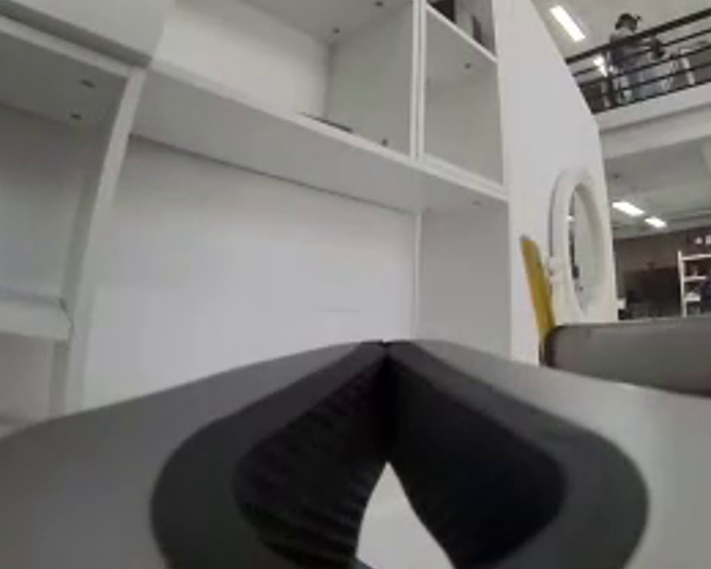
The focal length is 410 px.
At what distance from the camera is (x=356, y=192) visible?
77.6 cm

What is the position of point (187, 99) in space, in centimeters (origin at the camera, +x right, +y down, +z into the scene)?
(-18.9, -19.5, 40.2)

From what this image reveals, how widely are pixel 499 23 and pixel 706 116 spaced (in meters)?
2.913

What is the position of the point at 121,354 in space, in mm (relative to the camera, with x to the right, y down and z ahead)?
(-323, 112, 556)

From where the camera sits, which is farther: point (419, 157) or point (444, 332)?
point (444, 332)

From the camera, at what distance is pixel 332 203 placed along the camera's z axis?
78.5cm

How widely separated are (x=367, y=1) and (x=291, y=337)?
613 mm

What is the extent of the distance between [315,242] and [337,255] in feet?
0.190

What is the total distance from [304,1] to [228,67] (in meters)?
0.187

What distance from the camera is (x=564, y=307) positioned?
1453 millimetres

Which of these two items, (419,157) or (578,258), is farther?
(578,258)

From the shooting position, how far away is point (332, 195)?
0.784m

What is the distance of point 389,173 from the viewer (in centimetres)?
63.6

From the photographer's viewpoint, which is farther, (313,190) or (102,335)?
(313,190)

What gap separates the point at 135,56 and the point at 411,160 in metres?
0.401

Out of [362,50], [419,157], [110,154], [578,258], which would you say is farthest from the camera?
[578,258]

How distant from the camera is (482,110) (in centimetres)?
80.9

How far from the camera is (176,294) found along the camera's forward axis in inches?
23.74

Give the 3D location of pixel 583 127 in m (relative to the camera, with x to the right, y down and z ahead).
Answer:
(1.245, -0.778, 1.938)

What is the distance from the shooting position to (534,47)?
1543 mm

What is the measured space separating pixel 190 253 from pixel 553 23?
564.0 cm

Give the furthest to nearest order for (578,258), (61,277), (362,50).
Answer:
1. (578,258)
2. (362,50)
3. (61,277)

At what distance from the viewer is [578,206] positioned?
69.16 inches
